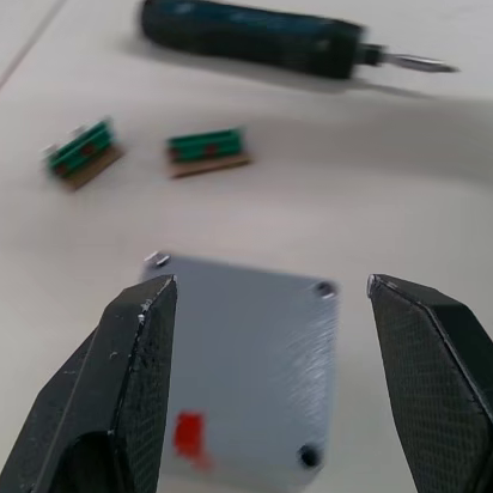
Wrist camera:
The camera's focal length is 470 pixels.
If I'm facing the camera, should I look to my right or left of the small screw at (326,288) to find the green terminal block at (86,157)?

Right

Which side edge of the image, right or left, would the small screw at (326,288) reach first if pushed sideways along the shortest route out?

Right

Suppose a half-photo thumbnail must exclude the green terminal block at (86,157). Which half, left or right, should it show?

Right

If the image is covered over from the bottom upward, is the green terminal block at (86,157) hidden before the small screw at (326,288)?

No

